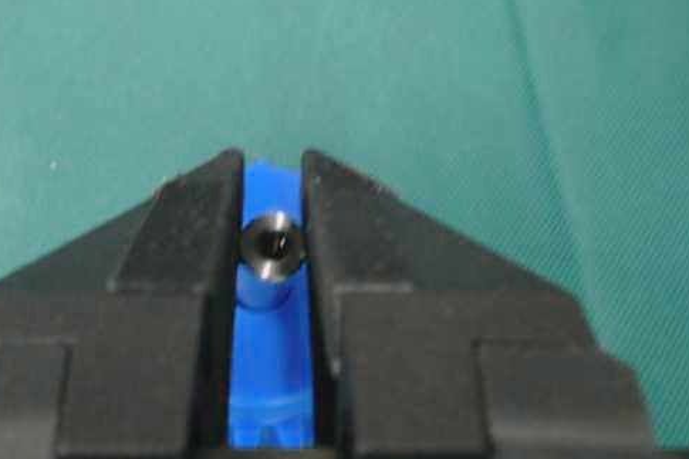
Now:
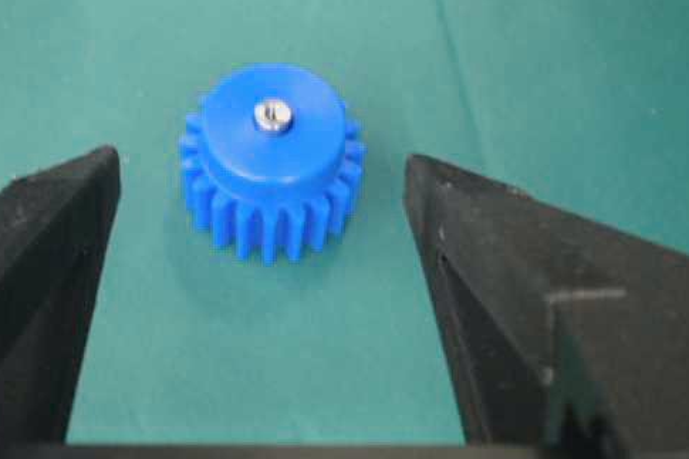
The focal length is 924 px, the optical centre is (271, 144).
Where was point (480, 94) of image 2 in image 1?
[573, 170]
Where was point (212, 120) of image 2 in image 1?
hidden
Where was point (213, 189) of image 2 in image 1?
hidden
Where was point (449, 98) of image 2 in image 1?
[526, 176]
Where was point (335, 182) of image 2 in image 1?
hidden
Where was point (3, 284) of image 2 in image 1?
on the gripper
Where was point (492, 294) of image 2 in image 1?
on the gripper
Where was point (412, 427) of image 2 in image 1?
out of view
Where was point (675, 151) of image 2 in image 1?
out of view
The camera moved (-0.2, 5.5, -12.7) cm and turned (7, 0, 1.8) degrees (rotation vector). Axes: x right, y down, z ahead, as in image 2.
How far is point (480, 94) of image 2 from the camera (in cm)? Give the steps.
Same point in image 1: (573, 170)
Lens distortion: small
Without the rotation = (573, 170) rotated by (-7, 0, -1.8) degrees = (579, 274)
Parallax in y = 274 − 94 = 180 px
Pixels from centre = 274 − 144 = 130 px
Depth = (focal length × move down − pixels from centre × move ahead) / parallax = (924 × 5.5 − 130 × (-12.7)) / 180 = (5082 − (-1651)) / 180 = 6733 / 180 = 37.4 cm
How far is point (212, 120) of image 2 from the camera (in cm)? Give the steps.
Same point in image 1: hidden, so can't triangulate
Depth ≈ 31.0 cm
